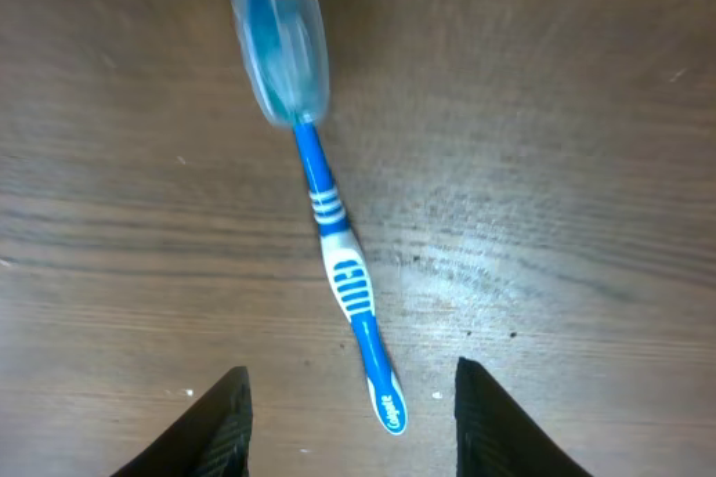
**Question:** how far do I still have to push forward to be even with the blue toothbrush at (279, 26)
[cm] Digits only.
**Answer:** 3.0

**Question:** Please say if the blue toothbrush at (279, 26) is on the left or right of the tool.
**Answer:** left

